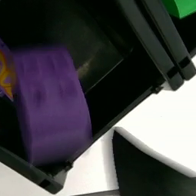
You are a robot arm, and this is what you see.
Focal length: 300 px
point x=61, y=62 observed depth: 18.4 centimeters.
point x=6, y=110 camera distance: 21.0 centimeters.
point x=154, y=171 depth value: 9.2 centimeters.
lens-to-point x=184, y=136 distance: 38.1 centimeters.
